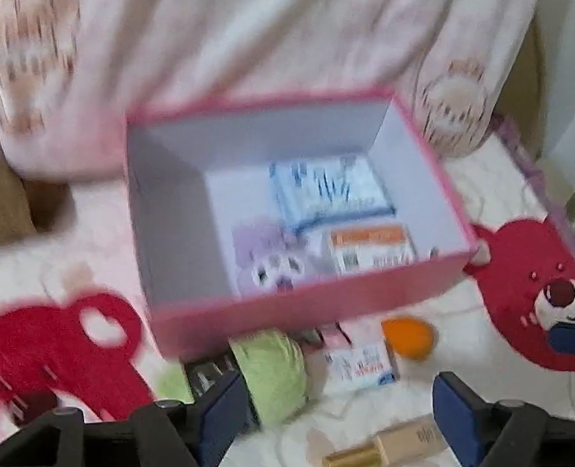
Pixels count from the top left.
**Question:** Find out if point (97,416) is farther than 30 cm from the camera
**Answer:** Yes.

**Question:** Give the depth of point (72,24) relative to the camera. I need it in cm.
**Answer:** Around 36.1 cm.

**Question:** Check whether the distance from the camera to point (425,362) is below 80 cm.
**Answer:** Yes.

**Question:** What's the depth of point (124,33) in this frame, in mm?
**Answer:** Around 385 mm.

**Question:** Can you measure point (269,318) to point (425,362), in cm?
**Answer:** Around 16.7 cm.

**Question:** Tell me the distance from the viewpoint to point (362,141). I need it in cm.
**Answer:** Around 54.7 cm.

